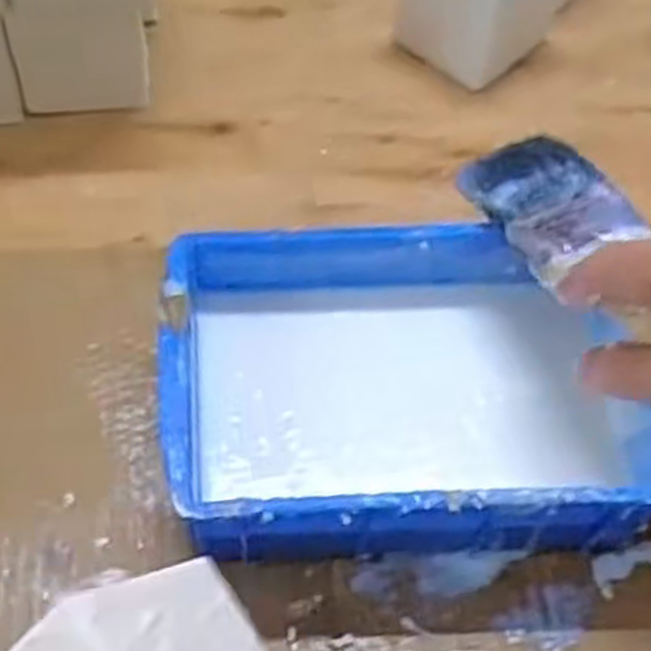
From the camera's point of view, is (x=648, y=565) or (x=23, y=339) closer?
(x=648, y=565)

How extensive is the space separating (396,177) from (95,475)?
0.235 metres

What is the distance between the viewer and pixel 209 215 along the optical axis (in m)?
0.526

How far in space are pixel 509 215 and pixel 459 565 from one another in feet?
0.482

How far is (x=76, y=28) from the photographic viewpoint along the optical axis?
0.520m

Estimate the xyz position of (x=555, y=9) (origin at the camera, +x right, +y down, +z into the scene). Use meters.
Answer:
(0.135, -0.186, 0.636)

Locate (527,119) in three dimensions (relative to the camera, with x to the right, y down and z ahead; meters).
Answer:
(0.109, -0.111, 0.576)

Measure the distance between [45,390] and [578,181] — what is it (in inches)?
9.92

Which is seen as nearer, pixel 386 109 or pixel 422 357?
pixel 422 357

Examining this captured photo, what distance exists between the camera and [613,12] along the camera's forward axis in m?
0.640

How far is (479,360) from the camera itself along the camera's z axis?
442mm

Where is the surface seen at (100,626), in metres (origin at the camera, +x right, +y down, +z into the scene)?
(-0.060, 0.080, 0.250)

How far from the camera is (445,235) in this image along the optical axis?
1.434ft

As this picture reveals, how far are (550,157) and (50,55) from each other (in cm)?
26.5

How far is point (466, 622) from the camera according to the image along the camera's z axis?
40.0 cm

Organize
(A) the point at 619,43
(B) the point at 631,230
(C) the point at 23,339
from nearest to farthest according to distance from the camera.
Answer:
1. (B) the point at 631,230
2. (C) the point at 23,339
3. (A) the point at 619,43

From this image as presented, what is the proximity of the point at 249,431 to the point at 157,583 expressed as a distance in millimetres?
137

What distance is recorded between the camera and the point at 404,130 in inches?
22.46

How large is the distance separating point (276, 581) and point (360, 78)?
316 mm

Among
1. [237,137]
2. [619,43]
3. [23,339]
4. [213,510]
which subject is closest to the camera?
[213,510]

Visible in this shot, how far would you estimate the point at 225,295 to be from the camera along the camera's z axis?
0.452m

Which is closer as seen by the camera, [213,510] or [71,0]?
[213,510]

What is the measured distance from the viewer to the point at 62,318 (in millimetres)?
474
